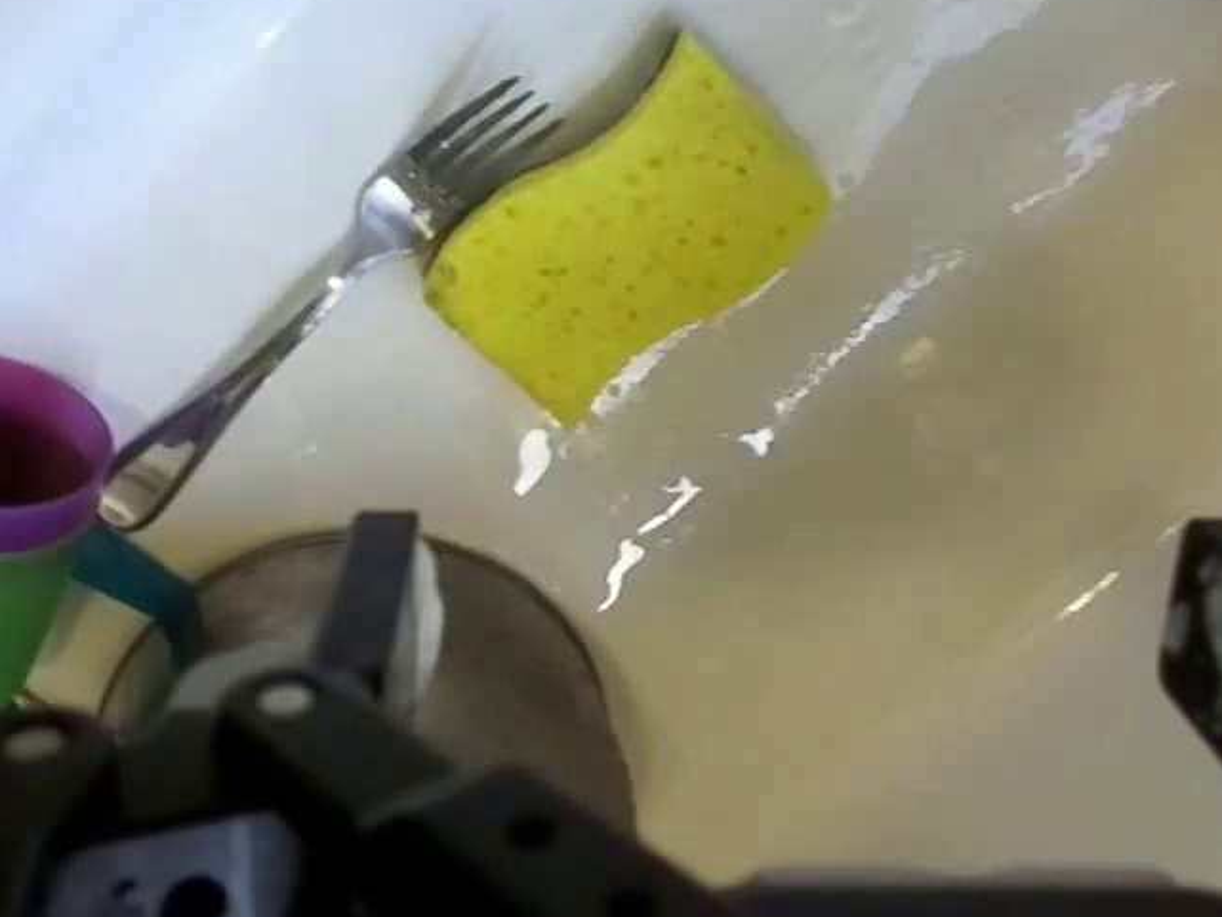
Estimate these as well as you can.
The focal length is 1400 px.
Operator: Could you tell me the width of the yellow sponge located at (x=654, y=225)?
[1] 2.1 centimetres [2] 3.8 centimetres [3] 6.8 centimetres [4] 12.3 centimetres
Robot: 3
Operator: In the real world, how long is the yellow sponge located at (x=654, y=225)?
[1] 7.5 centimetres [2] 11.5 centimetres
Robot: 2
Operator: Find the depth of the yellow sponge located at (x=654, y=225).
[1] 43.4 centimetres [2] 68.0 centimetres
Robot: 1
